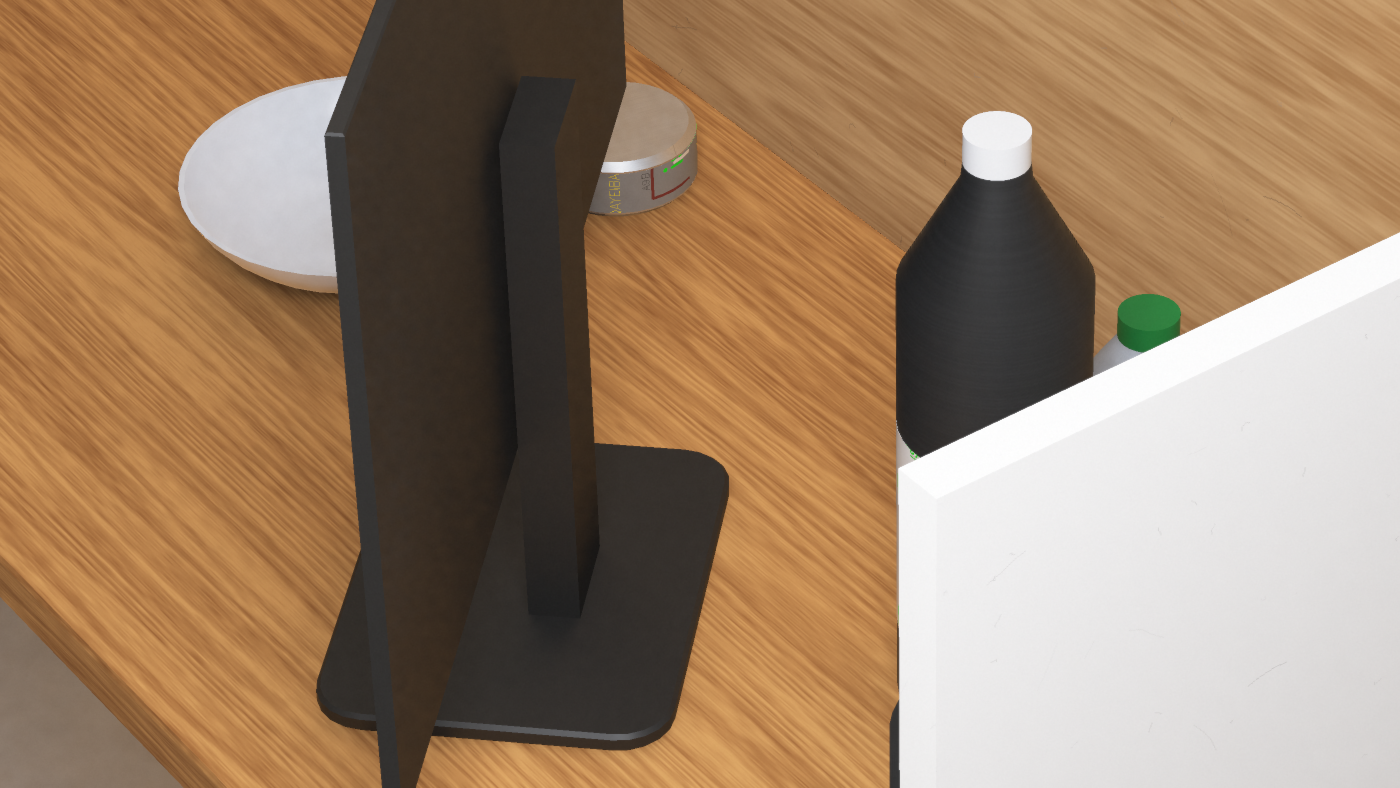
Where along the depth axis is the monitor at <488, 384>, counting from the camera? Answer: 7.2 ft
Say how far the monitor at <488, 384> is from the point at <650, 14>. Answer: 3.4 ft
which one closer to camera, the point at <650, 14> or the point at <97, 582>? Answer: the point at <97, 582>
The point at <901, 397> — depth? Answer: 7.2 ft
